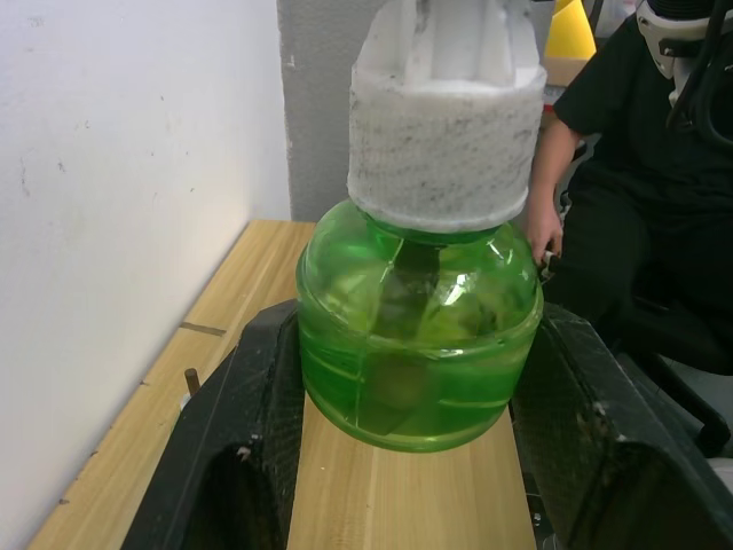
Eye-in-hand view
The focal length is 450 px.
> Work out how far the white cap near (447, 148) is from the camera's viewpoint. I need it in meters. Roughly is fine.
0.06 metres.
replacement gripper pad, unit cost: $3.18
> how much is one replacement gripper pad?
$3.18
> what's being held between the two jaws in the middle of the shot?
It's a small plastic bottle with liquid inside.
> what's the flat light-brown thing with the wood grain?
It looks like a wooden tabletop or bench surface.
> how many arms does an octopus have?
An octopus has eight arms.
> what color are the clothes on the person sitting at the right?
The person's clothes are black.
